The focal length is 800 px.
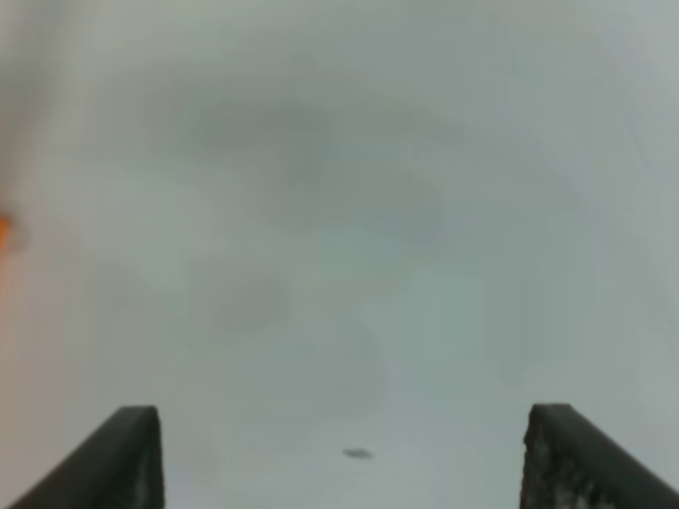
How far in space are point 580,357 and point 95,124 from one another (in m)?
0.173

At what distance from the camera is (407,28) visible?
0.286 meters

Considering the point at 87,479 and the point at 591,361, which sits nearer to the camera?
the point at 87,479

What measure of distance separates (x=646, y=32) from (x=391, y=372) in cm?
15.7

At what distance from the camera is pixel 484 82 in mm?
282

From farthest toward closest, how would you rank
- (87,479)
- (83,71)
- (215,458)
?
1. (83,71)
2. (215,458)
3. (87,479)

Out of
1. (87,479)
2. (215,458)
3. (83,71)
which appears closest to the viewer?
(87,479)

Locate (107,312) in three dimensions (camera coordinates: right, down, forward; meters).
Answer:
(-0.071, 0.018, 0.245)

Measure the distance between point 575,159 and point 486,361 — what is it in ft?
0.255

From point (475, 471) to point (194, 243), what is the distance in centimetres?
11.1

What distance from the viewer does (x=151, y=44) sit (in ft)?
0.902

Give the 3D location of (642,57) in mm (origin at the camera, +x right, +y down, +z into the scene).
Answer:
(108, -70, 290)

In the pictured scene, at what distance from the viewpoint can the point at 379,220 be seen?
0.262m

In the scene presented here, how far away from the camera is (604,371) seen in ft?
0.830

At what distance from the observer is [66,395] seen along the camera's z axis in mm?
237

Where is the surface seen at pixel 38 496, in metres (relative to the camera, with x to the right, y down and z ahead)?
(-0.034, 0.027, 0.089)

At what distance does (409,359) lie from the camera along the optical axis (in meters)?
0.249

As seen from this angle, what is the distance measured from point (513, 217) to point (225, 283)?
97 millimetres

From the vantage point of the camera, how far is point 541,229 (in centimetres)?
26.6

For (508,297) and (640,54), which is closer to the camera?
(508,297)

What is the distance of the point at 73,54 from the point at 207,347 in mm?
111

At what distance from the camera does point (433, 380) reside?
24.7cm

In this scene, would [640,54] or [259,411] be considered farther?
[640,54]
